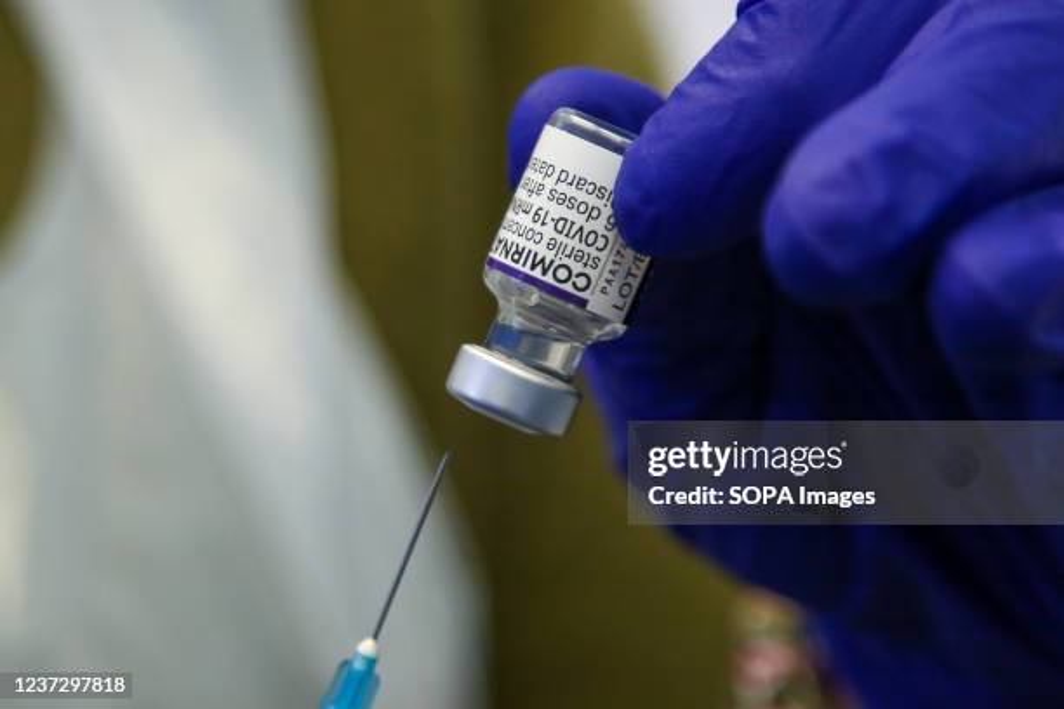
- the glass vial at pixel (551, 278) longest visible dimension (cm): 3.4
- the vial cap at pixel (512, 391) tip-to-tip length (cm): 1.4
- the glass vial at pixel (551, 278) grasp width (cm): 1.6
- estimated depth of the glass vial at pixel (551, 278) (cm): 18.9
